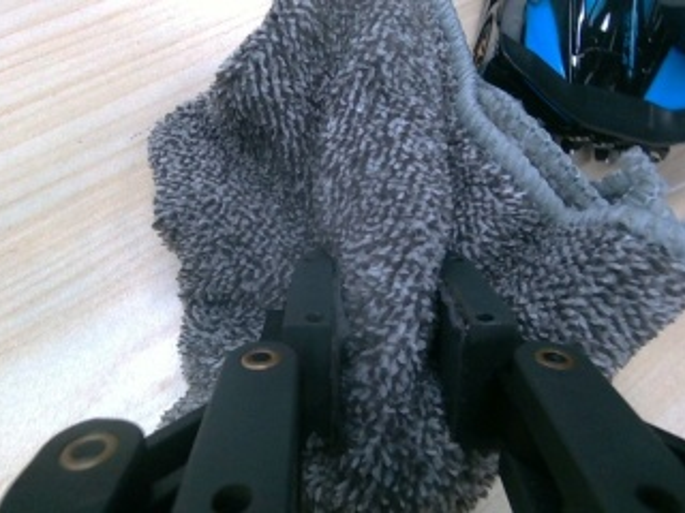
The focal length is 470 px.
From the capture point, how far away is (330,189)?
9.0cm

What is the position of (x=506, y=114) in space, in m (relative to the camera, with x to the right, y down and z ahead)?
(0.034, -0.029, 0.096)

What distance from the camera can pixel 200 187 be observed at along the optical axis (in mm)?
101

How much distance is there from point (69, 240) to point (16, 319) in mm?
25

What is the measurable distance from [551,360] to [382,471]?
3.0 centimetres

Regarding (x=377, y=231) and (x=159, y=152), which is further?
(x=159, y=152)

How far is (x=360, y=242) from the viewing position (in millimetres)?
82

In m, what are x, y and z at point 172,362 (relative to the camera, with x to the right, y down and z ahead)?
(-0.044, 0.028, 0.120)

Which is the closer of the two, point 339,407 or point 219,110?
point 339,407

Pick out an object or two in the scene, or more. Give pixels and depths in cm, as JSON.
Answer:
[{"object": "grey terry cloth", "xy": [362, 161], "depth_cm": 8.6}]

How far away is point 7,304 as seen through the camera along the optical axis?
12.2 centimetres

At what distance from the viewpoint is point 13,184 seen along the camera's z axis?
0.435 feet

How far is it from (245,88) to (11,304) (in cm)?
8.9

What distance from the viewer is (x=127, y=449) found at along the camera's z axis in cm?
5.3

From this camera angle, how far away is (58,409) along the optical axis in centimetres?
11.5

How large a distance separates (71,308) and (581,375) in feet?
0.397

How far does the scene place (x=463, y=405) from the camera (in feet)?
0.233
